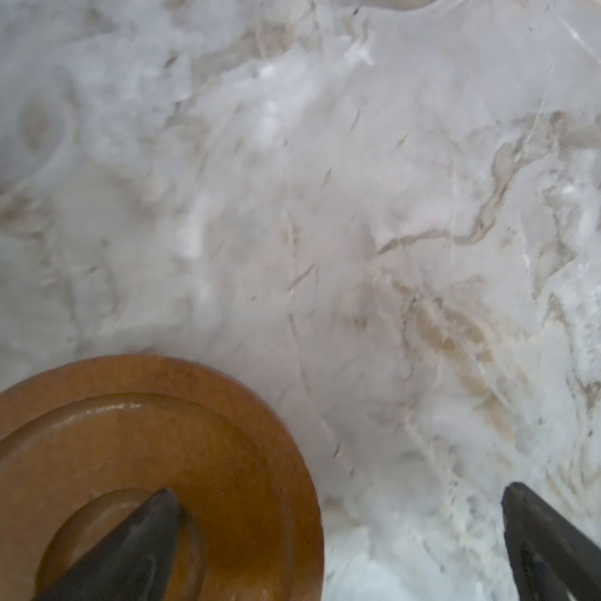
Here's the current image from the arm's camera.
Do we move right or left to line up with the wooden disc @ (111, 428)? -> left
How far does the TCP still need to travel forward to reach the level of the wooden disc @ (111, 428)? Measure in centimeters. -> 0.8 centimeters
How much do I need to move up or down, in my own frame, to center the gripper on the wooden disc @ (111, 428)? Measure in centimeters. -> 1.8 centimeters up
